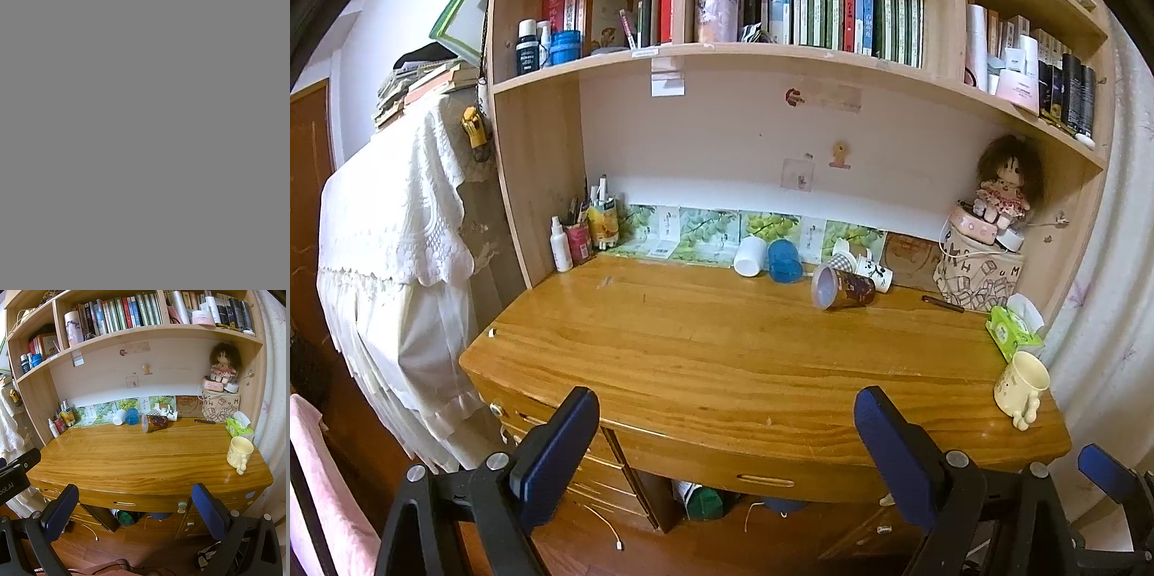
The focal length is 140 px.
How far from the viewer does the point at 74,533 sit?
0.82m

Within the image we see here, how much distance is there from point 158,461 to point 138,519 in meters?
0.74

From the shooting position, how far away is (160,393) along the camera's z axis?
756 millimetres

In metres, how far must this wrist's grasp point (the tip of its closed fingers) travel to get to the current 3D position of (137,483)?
0.31

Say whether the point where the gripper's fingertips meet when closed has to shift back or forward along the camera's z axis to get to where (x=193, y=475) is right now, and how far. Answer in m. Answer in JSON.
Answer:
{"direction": "forward", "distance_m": 0.279}

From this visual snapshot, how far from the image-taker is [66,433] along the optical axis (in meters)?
0.78

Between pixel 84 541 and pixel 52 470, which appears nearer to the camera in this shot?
pixel 52 470

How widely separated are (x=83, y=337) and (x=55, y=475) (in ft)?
1.94

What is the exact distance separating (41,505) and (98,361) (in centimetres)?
103.1

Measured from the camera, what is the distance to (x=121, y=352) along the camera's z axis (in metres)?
0.64

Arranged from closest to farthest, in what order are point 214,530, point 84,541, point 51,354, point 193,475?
point 214,530 → point 193,475 → point 51,354 → point 84,541

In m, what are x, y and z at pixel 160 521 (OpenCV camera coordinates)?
(0.145, 0.686, 0.899)

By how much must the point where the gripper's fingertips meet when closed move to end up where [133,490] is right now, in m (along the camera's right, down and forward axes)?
(-0.021, 0.127, 0.265)

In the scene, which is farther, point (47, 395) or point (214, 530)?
point (47, 395)

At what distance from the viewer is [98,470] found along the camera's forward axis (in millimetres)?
479

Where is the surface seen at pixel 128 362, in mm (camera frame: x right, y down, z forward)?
(-78, -390, 677)

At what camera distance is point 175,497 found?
0.36 m

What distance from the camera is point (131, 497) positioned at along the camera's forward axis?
1.310 ft

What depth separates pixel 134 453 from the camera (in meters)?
0.53

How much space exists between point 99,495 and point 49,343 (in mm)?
858

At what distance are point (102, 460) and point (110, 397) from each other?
0.44 meters

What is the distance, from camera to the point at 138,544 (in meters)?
0.75

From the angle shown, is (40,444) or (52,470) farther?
(40,444)

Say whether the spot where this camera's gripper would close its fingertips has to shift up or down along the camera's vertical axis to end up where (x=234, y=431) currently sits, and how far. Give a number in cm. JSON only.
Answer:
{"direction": "up", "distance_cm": 6.2}

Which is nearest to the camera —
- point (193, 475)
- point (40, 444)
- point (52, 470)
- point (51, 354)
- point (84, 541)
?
point (193, 475)

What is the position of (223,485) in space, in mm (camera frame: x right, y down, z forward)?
(256, 157, 349)

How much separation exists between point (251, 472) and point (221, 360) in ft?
1.70
